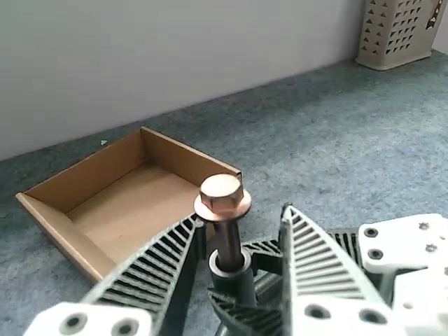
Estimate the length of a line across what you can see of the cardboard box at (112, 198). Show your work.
Physical size ≈ 15.7 cm
Edge pixels: (53, 241), (185, 145)
Size in pixels = √((185 − 53)² + (241 − 145)²) = 163 px
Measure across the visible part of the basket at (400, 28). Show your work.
Physical size ≈ 14.3 cm
Edge pixels: (361, 35), (435, 35)
Size in pixels = 435 − 361 = 74 px
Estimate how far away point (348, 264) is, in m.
0.09
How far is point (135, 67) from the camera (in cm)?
44.9
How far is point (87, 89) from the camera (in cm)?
43.7
